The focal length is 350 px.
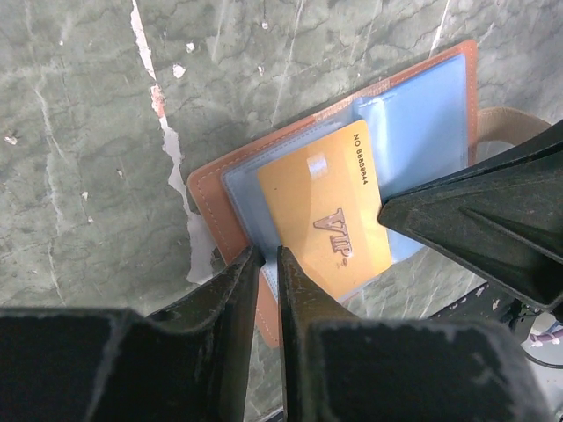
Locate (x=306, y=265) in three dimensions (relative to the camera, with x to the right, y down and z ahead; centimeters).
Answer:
(1.2, 2.4, 16.3)

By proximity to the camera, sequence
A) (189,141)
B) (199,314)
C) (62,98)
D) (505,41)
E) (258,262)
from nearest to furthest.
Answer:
1. (199,314)
2. (62,98)
3. (189,141)
4. (258,262)
5. (505,41)

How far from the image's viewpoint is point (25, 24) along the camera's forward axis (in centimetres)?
9.3

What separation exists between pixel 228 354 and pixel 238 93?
93mm

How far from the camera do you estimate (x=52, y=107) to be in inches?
4.03

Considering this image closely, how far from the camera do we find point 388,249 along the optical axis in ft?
0.602

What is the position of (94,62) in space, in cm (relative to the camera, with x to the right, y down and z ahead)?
(-5.6, -4.6, 10.3)

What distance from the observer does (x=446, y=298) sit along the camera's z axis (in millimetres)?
262

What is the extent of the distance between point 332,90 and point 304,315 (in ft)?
0.343

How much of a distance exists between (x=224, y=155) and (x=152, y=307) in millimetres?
70

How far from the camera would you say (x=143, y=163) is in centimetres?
12.1

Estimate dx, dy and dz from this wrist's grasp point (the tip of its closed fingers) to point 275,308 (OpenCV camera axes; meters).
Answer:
(-0.004, 0.029, 0.025)

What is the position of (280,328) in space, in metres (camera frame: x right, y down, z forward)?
(0.000, 0.059, 0.177)

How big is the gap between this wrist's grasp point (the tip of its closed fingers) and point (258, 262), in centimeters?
1.1

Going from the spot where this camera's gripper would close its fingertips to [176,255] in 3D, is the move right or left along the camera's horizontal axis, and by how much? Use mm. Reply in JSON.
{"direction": "left", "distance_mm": 44}

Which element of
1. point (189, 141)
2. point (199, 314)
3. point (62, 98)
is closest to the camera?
point (199, 314)

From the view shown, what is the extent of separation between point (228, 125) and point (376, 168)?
74 mm

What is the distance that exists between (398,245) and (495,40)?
4.86 inches

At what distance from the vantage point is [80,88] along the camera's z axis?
0.341 feet

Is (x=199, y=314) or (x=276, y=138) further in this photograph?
(x=276, y=138)

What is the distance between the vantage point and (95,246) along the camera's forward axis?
0.123 meters

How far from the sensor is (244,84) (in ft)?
0.420

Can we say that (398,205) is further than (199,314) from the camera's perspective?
Yes

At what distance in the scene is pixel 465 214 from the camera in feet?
0.494

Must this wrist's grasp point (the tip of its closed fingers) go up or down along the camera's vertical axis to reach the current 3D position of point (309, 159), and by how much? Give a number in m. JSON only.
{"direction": "up", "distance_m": 0.041}

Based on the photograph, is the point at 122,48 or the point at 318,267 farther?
the point at 318,267

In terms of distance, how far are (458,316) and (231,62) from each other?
0.267m
